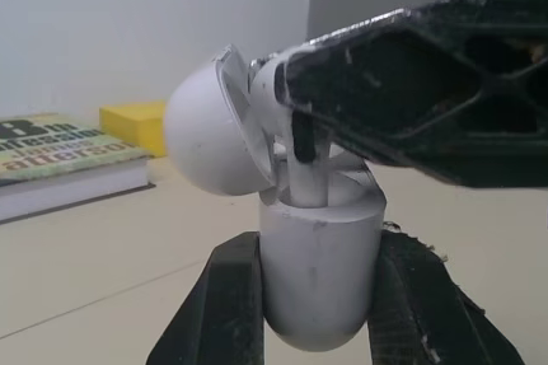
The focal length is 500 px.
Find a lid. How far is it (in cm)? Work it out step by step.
Position in the image: (210, 131)
Edge pixels: (193, 72), (239, 195)
Apparent span = √((239 − 193)² + (195 − 72)²) = 131 px
True span ≈ 2.0 cm
Distance from the camera = focal length × true span / apparent span = 500 × 2.0 / 131 = 7.6 cm
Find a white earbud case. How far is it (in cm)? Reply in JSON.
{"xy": [318, 268], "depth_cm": 7.7}
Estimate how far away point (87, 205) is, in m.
0.456
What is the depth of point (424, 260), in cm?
7.8
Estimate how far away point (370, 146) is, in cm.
6.3
